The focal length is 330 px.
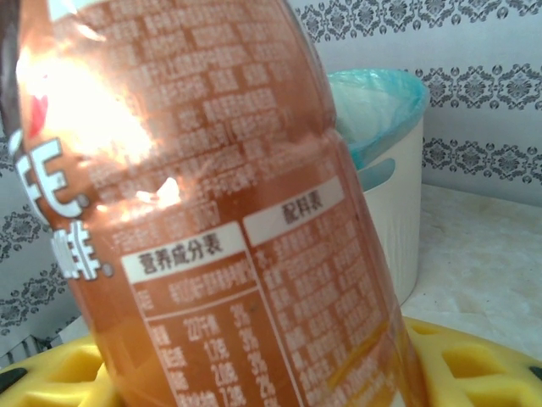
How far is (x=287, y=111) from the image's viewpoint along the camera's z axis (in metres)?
0.060

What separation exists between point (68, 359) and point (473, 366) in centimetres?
8.7

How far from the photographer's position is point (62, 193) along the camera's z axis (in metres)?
0.055

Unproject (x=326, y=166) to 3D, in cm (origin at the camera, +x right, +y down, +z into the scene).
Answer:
(1.0, -0.8, 6.2)

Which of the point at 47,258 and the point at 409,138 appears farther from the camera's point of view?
the point at 47,258

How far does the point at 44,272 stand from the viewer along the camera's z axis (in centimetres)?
69.0

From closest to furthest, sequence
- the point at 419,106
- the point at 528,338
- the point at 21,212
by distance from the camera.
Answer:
the point at 419,106
the point at 528,338
the point at 21,212

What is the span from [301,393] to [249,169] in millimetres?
38

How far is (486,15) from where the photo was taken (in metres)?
0.473

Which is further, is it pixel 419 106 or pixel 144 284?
pixel 419 106

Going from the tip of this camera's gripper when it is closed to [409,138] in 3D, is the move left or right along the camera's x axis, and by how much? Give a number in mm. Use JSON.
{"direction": "right", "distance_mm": 139}

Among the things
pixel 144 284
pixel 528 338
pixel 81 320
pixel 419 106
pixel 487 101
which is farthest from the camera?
pixel 81 320

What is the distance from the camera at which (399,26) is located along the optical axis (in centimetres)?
55.9

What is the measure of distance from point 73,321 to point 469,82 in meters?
0.876

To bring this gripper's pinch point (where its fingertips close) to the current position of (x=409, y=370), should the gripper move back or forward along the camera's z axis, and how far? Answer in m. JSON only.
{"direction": "back", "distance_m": 0.025}

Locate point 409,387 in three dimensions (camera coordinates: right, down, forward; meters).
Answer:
(0.028, 0.037, 0.067)

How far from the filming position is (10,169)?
0.611 meters

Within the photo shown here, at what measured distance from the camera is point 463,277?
1.651 ft

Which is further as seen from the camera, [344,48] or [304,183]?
[344,48]

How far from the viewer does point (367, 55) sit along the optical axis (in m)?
0.628

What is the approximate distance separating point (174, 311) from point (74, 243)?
0.021m

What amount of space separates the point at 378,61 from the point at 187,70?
0.656m

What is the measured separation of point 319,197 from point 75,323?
78.7 cm

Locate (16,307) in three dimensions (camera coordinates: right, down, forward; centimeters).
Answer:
(-51.7, 20.3, 66.8)

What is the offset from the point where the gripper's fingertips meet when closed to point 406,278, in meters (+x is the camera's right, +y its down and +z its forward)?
(0.191, 0.066, 0.379)

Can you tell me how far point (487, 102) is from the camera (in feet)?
1.763

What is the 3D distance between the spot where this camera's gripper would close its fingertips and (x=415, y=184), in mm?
344
